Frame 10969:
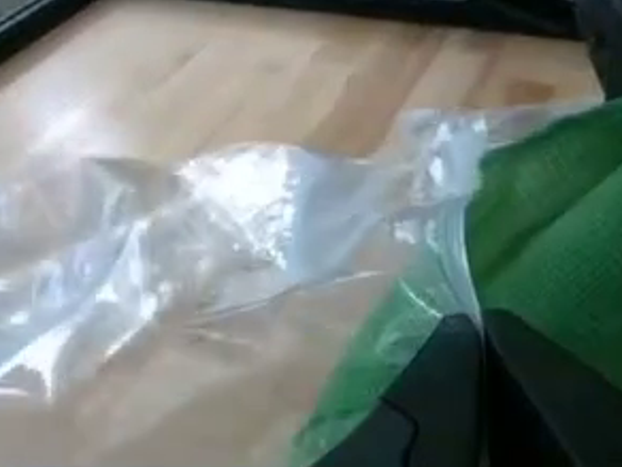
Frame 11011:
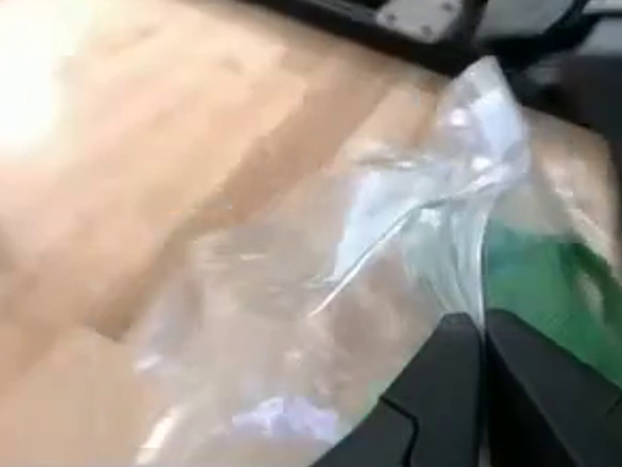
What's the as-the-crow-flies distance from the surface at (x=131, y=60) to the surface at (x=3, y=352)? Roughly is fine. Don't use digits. Twenty-five centimetres.
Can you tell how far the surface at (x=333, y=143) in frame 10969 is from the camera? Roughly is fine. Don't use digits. Forty-two centimetres.
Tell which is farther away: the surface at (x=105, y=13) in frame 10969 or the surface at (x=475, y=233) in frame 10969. The surface at (x=105, y=13) in frame 10969.
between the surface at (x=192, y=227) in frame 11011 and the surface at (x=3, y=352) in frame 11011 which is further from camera The surface at (x=192, y=227) in frame 11011.
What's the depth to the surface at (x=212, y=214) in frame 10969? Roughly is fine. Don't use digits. Thirty-nine centimetres.
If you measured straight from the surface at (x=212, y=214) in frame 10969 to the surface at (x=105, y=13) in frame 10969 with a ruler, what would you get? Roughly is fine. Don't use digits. Thirty centimetres.
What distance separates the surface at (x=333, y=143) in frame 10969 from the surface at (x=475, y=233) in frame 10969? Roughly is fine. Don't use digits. Twenty-nine centimetres.
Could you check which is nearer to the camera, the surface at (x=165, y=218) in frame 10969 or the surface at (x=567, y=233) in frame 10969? The surface at (x=567, y=233) in frame 10969.
